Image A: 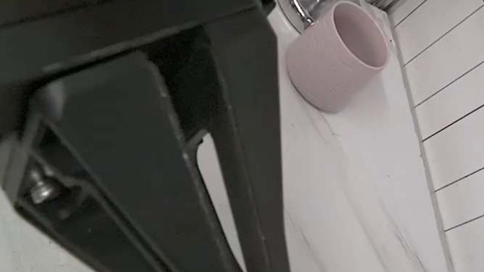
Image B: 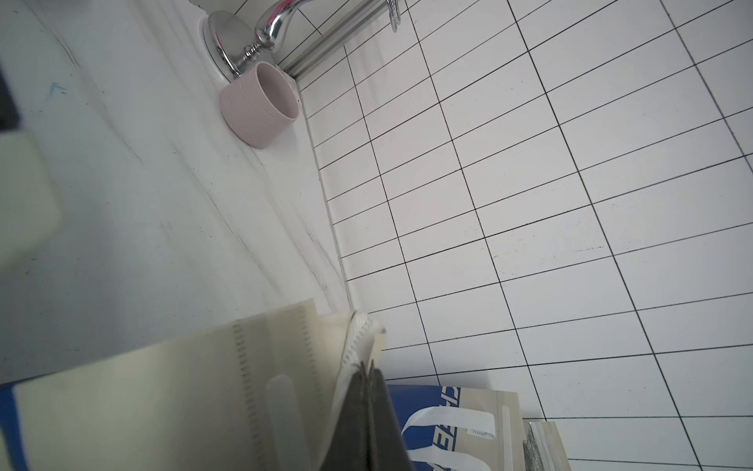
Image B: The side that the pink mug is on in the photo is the left.
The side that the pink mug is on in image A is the right.
